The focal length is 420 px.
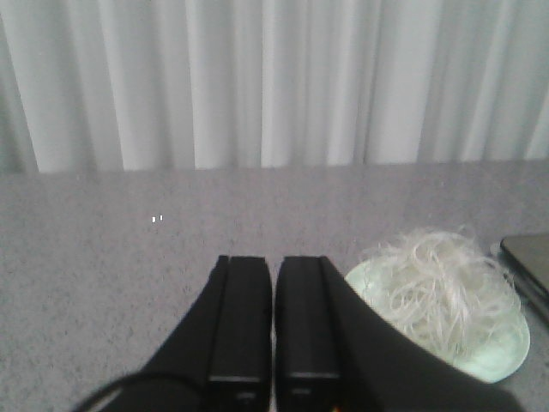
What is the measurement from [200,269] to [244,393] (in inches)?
18.76

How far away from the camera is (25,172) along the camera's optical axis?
2.703 feet

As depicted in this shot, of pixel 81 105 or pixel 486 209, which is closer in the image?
pixel 486 209

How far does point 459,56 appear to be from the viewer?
77.3 centimetres

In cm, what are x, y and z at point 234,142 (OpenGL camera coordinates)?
(-7.9, 8.7, -81.4)

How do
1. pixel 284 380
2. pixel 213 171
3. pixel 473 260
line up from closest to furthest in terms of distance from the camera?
pixel 284 380 < pixel 473 260 < pixel 213 171

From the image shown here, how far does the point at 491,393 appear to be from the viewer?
2.50 inches

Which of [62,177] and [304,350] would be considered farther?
[62,177]

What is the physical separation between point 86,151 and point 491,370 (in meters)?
0.742

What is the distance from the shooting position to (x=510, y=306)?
416 mm

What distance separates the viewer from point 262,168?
2.660 ft

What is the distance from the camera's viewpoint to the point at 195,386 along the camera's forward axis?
0.216 feet

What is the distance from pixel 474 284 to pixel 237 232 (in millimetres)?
327

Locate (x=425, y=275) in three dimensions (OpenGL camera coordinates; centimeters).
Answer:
(14.5, -8.5, -40.8)

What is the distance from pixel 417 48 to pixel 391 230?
340 mm

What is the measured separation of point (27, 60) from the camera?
0.708m

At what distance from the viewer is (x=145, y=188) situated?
0.738 metres

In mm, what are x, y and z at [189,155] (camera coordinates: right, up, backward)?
(-167, 60, -816)

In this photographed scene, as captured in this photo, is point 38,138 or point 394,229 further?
point 38,138

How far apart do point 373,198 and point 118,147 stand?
1.573 feet

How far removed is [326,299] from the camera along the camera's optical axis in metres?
0.095

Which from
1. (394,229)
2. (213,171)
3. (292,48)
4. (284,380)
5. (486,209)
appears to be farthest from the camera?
(213,171)

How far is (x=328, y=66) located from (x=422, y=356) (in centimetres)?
72.7
